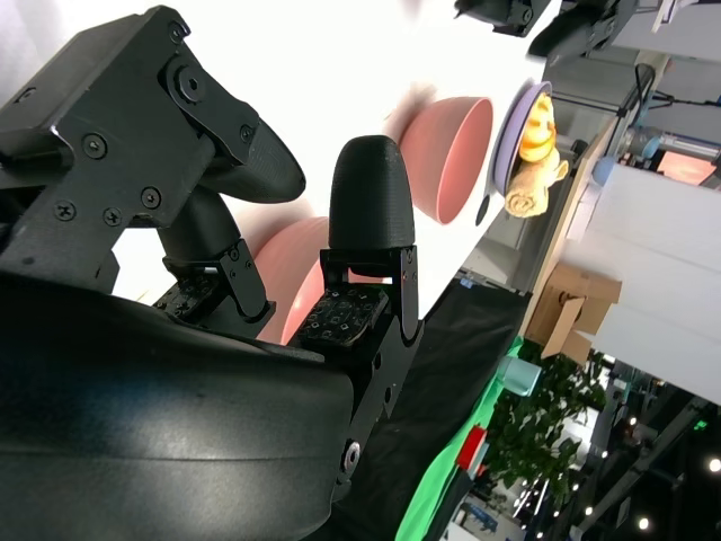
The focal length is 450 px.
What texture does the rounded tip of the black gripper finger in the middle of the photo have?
Fine ridges
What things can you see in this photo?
There is a black robot gripper, pink bowls, a purple bowl with yellow and tan items in it, a white table, an open cardboard box and some green leaves.
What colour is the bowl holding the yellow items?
Pale purple
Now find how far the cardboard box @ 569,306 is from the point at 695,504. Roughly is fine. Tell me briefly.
Estimated: 354 centimetres.
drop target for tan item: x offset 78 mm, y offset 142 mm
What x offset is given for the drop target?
The x offset given for the drop target is 78 mm.
